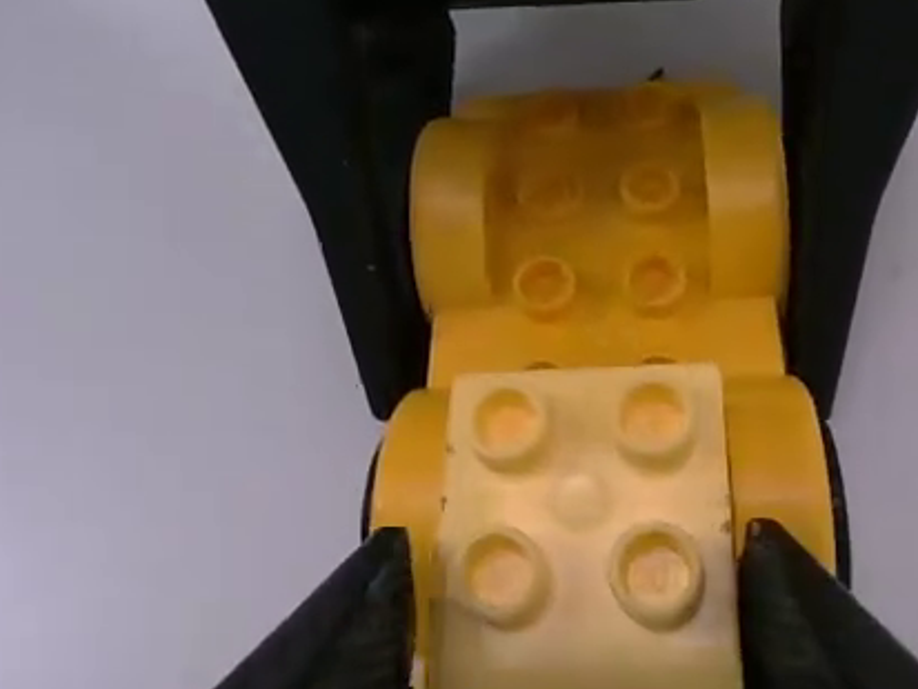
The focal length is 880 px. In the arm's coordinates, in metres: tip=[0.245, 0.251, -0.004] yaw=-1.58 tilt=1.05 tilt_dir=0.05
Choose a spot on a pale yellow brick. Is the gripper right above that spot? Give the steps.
Pale yellow brick: pixel (583, 621)
Spot straight below the gripper: (580, 572)
Gap right in the picture ≈ 0.001 m
Gap up in the picture ≈ -0.006 m
Picture right, in the arm's axes = (cos(yaw), sin(yaw)) = (cos(-1.58), sin(-1.58)) = (-0.009, -1.000)
Picture up, in the arm's axes = (-sin(yaw), cos(yaw)) = (1.000, -0.009)
Move = gap right × picture right + gap up × picture up = 0.001 × (-0.009, -1.000) + (-0.006) × (1.000, -0.009) = (-0.006, -0.001) m
Goal = tip + move = (0.245, 0.251) + (-0.006, -0.001) = (0.239, 0.250) m
Length of the move = √((-0.006)² + (-0.001)²) = 0.006 m
Lined up (within 0.02 m)? 0.006 < 0.02, so yes
